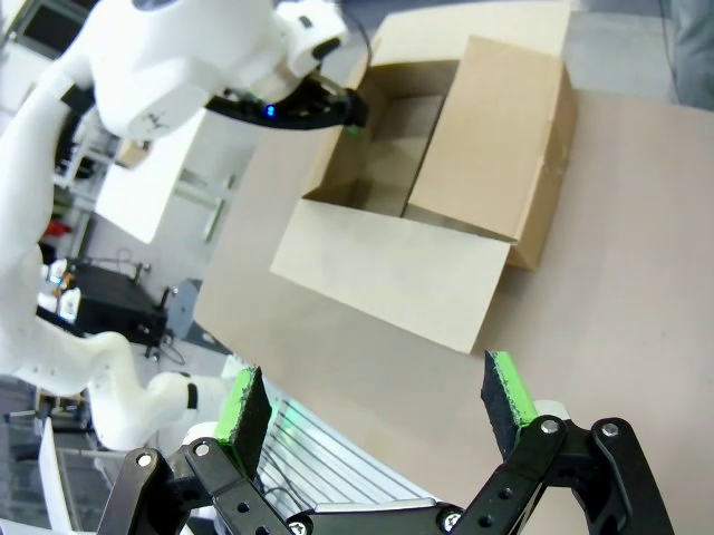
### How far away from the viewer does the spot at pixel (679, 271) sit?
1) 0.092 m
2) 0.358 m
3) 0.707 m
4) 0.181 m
2)

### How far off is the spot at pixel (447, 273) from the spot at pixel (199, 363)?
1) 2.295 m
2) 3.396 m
1)

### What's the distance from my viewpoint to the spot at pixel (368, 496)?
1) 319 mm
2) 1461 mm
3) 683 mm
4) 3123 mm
3)

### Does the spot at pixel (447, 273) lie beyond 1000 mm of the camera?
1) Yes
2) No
2)

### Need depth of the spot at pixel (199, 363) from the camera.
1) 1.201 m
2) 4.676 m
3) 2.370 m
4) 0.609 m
3)

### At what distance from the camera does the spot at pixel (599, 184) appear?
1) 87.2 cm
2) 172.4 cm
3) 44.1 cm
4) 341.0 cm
3)

